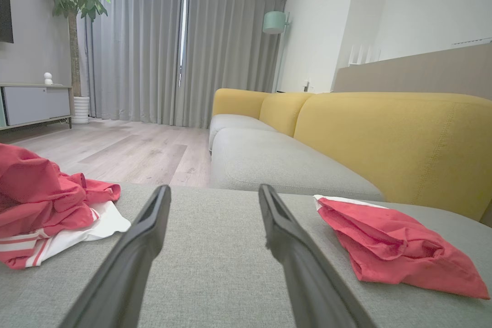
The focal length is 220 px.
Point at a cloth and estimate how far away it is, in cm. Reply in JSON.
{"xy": [3, 195], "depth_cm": 25.8}
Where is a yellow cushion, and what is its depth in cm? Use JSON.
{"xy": [418, 141], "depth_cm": 68.1}
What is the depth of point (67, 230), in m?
0.296
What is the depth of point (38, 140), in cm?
204.6
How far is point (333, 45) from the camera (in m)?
1.806
